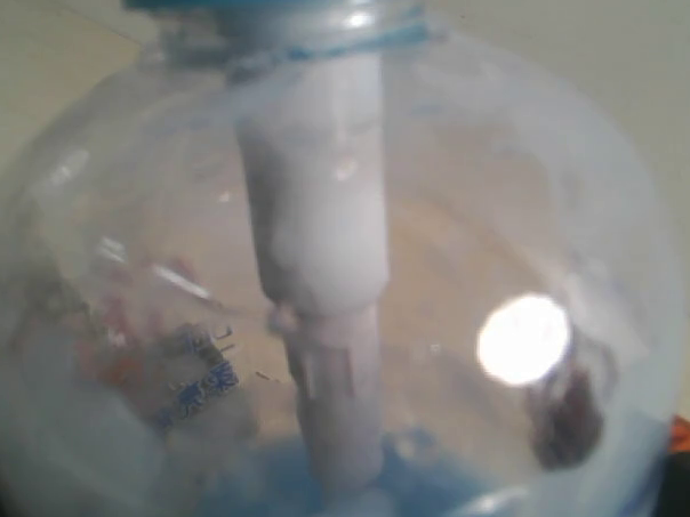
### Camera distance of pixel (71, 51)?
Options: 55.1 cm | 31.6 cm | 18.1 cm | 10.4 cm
55.1 cm

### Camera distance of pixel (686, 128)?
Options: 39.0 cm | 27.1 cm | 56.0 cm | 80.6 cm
39.0 cm

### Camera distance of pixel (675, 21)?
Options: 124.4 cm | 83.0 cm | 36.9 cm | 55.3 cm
36.9 cm

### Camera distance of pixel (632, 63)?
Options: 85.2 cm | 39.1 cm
39.1 cm

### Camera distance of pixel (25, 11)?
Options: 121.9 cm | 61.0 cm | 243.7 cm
61.0 cm

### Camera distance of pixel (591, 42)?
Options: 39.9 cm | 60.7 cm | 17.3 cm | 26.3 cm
39.9 cm

